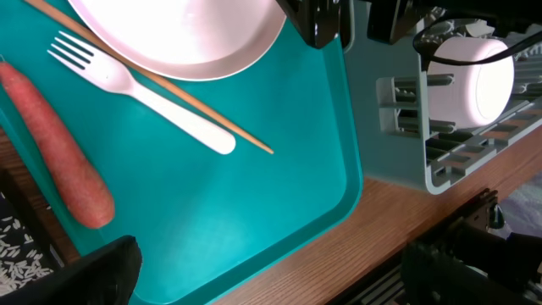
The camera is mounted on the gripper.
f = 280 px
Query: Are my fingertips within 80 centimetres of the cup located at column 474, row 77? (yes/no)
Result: yes
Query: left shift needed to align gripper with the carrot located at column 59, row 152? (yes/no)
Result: yes
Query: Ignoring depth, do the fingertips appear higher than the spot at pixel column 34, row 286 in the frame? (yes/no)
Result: yes
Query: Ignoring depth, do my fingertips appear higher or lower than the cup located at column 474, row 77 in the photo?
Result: lower
